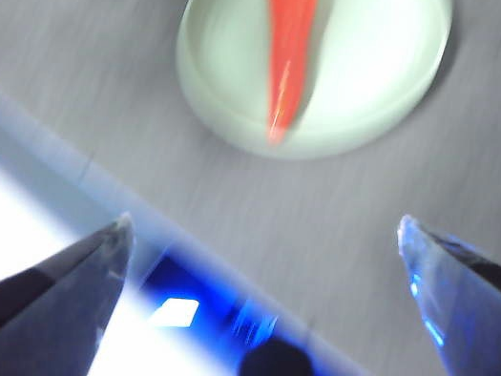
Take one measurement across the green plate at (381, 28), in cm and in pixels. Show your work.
True size ≈ 21.2 cm
Edge pixels: (177, 48), (449, 30)
Apparent size = √((449 − 177)² + (48 − 30)²) = 273 px
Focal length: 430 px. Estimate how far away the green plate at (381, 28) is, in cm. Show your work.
Distance from the camera = focal length × true size / apparent size = 430 × 21.2 / 273 = 33.4 cm
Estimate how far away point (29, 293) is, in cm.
6.7
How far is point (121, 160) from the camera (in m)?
0.347
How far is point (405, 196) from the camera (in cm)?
29.4
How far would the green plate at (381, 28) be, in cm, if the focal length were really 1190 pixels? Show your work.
Distance from the camera = focal length × true size / apparent size = 1190 × 21.2 / 273 = 92.4 cm
